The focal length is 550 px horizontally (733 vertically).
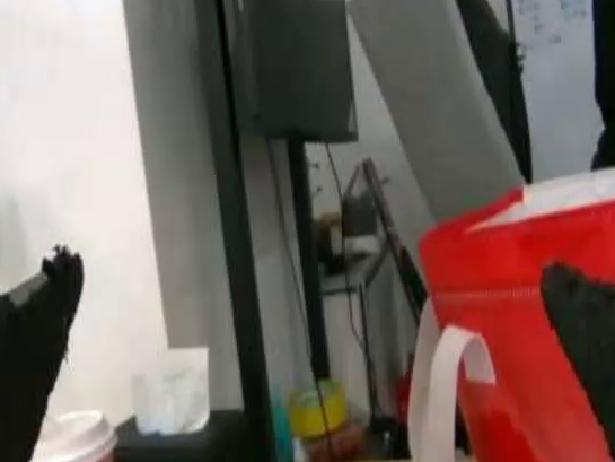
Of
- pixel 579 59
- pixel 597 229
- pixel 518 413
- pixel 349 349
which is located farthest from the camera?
pixel 579 59

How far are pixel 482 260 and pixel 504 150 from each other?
1.364 m

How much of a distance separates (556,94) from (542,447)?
8.383 ft

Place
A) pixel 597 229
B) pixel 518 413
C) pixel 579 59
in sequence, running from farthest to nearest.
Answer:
pixel 579 59 → pixel 518 413 → pixel 597 229

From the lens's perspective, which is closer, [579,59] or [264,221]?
[264,221]

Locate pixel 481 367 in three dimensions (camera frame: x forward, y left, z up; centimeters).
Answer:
(29.6, -9.2, -5.5)

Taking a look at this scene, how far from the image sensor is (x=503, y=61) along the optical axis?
5.576ft

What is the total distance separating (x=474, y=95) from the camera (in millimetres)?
1519

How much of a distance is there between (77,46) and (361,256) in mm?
1567

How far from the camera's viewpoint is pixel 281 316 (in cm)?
138.1

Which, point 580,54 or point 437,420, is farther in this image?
point 580,54

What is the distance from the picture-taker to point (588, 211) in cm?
23.4

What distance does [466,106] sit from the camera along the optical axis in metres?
1.579

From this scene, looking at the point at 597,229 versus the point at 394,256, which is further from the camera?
the point at 394,256

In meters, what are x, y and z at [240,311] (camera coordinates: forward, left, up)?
(0.973, 0.121, -0.108)

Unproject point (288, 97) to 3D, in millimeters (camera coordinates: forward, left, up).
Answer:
(1018, 37, 183)

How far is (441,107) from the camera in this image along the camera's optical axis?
5.559 feet

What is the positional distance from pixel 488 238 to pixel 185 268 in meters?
0.764

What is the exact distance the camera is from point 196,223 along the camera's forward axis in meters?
1.032

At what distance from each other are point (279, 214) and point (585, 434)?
1.225 meters

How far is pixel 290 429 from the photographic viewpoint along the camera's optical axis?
1.108 meters

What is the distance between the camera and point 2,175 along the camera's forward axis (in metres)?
0.957

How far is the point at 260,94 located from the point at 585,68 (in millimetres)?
2139
